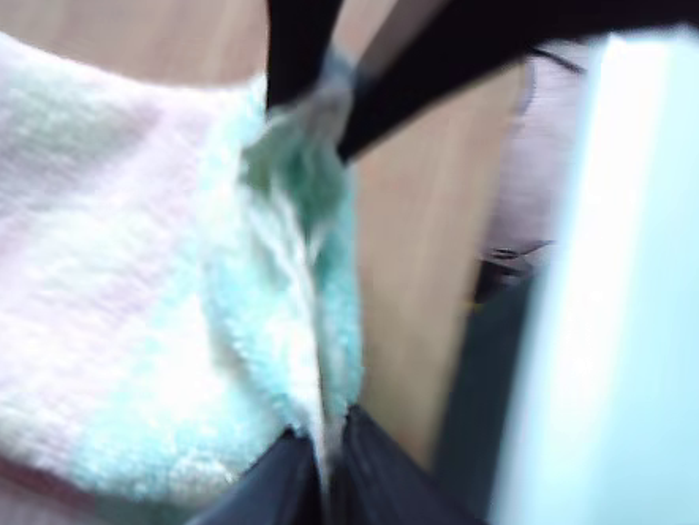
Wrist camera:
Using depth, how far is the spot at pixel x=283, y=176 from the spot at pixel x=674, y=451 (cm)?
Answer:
16.8 cm
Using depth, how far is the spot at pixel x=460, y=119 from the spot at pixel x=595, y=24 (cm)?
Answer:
14.0 cm
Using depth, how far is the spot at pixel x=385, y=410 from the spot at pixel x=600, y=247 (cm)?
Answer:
9.7 cm
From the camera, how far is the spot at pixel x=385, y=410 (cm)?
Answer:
22.0 cm
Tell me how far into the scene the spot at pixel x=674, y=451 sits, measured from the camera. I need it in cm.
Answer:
23.7 cm
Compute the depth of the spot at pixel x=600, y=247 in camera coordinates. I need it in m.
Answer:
0.254 m
